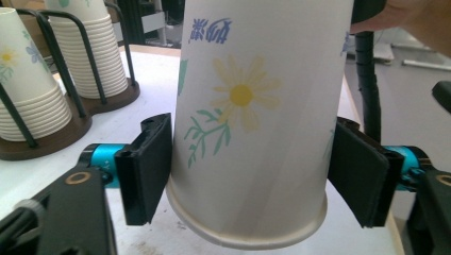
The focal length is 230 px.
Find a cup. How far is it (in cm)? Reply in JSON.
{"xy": [250, 106], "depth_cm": 6.8}
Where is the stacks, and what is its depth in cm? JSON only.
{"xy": [32, 100], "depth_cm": 23.8}
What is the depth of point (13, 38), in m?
0.217
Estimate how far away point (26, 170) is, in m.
0.235
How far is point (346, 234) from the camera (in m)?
0.184
